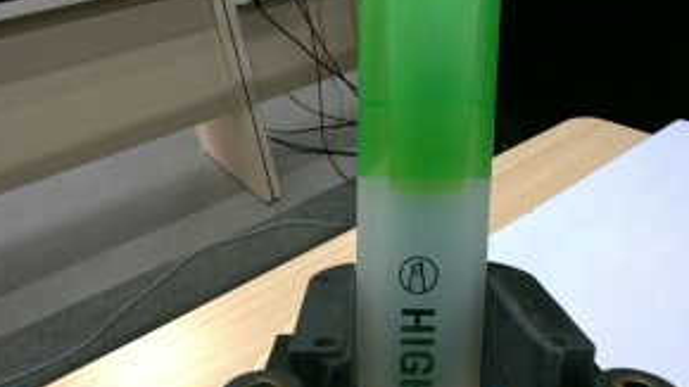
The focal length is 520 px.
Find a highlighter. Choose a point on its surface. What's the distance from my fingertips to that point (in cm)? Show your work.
Where the fingertips would meet: at (419, 305), depth ~ 11.4 cm
Highlighter: at (428, 24), depth ~ 7.7 cm
Ahead = object depth - fingertip depth = 7.7 - 11.4 = -3.7 cm
Right of the fingertips ~ -0.2 cm
Down from the fingertips ~ -4.4 cm
Total distance = sqrt(ahead**2 + right**2 + down**2) = sqrt((-3.7)**2 + (-0.2)**2 + (-4.4)**2) = 5.8 cm
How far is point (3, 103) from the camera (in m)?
1.162
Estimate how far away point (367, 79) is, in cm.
8.2
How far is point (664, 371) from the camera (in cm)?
26.5
